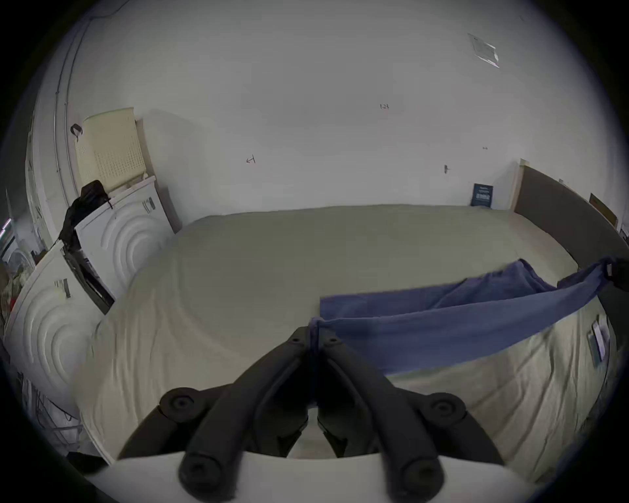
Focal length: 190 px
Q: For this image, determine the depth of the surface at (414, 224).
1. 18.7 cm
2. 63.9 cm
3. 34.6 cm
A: 2.
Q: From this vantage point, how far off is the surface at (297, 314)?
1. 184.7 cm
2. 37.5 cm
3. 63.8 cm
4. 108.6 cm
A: 2.
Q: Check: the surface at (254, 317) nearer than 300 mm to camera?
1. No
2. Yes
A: 1.
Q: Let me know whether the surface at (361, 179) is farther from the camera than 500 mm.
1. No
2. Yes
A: 2.
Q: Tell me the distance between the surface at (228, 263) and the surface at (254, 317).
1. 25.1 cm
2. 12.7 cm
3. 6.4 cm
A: 1.
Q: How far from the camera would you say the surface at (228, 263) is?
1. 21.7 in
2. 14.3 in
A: 1.
